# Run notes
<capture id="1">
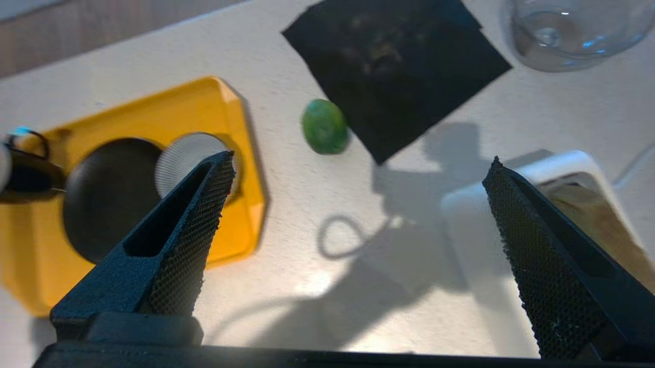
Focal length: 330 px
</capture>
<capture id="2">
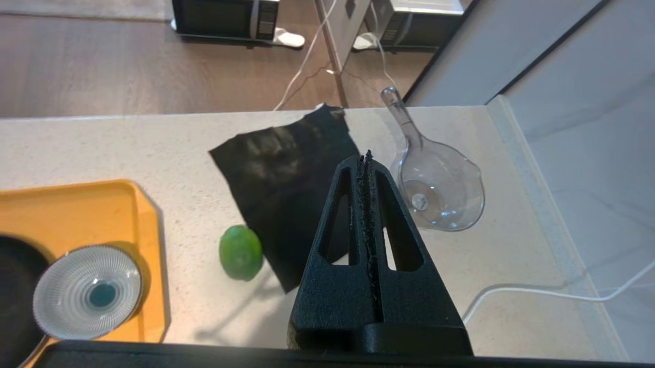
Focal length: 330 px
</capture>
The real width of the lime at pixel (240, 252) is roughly 0.061 m.
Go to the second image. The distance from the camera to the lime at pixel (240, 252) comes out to 0.460 m.
